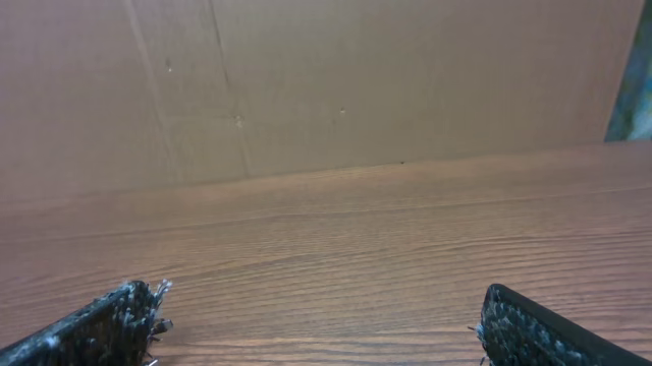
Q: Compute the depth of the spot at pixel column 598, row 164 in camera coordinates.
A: 519 mm
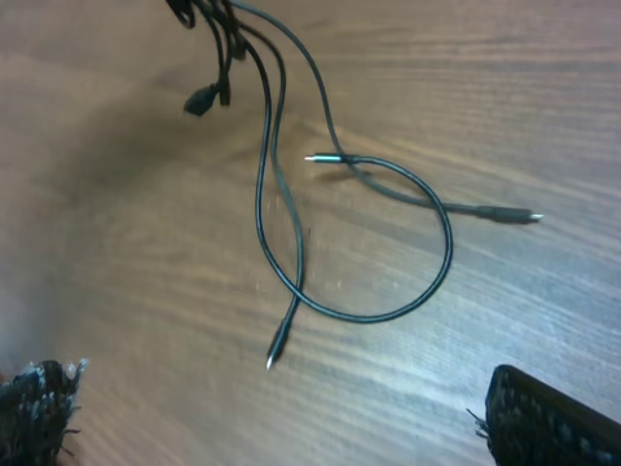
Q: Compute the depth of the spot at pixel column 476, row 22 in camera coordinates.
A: 380 mm
